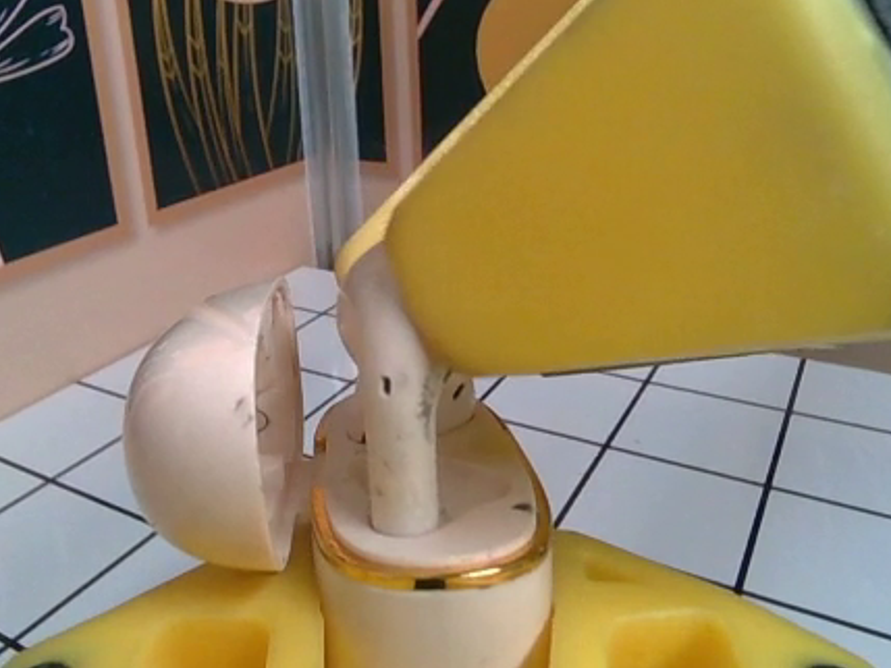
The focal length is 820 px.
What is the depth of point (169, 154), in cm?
70.6
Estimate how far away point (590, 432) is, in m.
0.557
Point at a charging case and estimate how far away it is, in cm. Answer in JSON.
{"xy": [426, 596], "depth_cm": 6.5}
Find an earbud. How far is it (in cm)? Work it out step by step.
Position in the image: (399, 420)
Opposite edges: (378, 245), (419, 533)
Apparent size = sqrt((419 - 378)^2 + (533 - 245)^2) = 291 px
Real size ≈ 2.5 cm
Depth = focal length * real size / apparent size = 820 * 2.5 / 291 = 7.0 cm
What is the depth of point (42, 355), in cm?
62.3
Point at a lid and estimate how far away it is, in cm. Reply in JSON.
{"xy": [219, 430], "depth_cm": 6.8}
